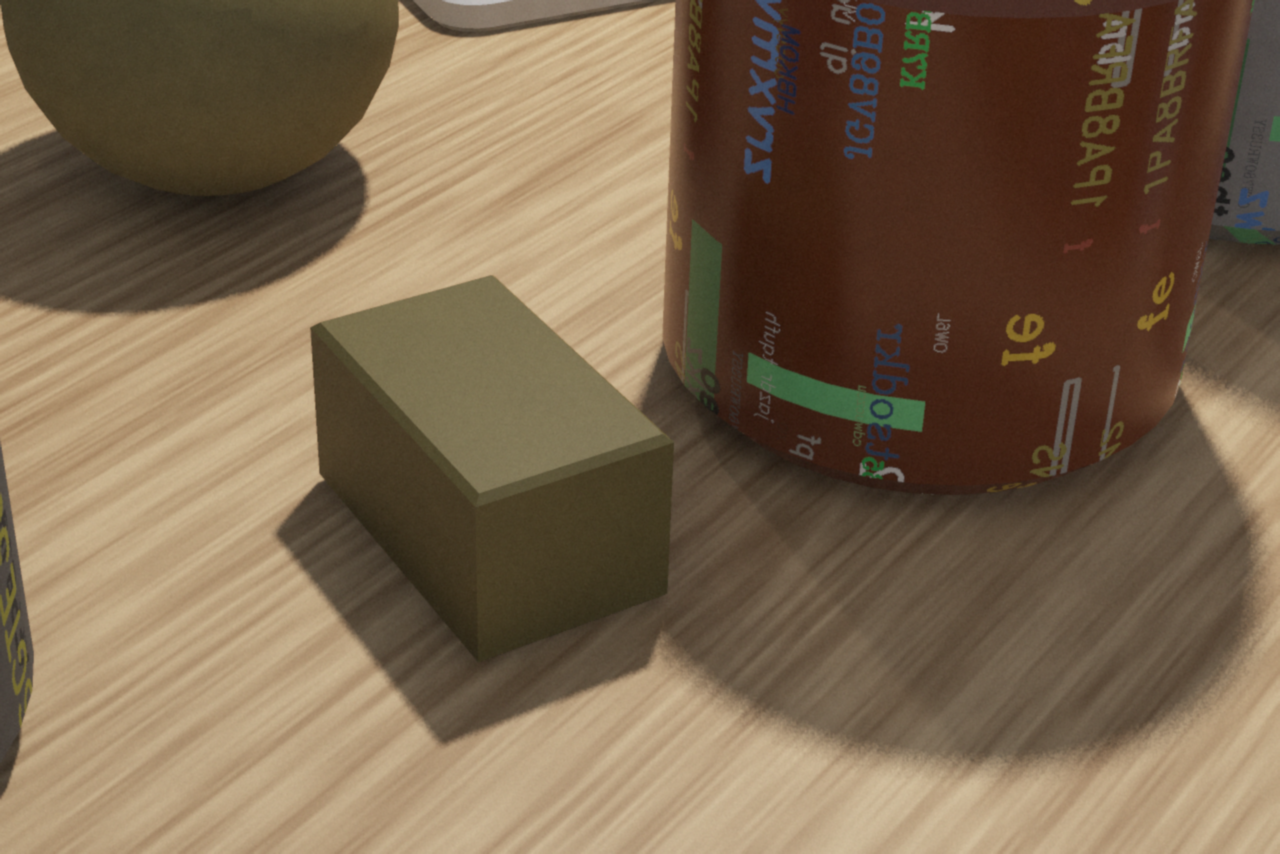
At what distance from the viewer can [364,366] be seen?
304 millimetres

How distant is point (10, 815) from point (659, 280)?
15.1 cm

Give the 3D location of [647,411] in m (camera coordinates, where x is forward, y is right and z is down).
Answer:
(0.345, 0.001, -0.002)

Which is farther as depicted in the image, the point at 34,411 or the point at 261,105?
the point at 261,105

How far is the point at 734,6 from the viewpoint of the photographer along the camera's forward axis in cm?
29.9

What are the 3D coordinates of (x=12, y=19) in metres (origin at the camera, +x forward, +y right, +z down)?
(0.369, -0.102, -0.066)

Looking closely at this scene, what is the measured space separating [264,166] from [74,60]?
0.116 ft

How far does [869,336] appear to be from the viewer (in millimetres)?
310

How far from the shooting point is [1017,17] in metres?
0.281

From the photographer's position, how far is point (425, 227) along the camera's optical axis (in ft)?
1.282

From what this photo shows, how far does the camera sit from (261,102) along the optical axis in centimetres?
36.4

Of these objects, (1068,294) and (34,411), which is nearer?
(1068,294)

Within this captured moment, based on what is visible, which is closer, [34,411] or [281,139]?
[34,411]

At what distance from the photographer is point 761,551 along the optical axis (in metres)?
0.317

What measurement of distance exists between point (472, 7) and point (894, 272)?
0.578 feet

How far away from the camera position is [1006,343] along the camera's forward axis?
1.011 feet

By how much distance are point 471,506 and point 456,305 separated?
46 mm
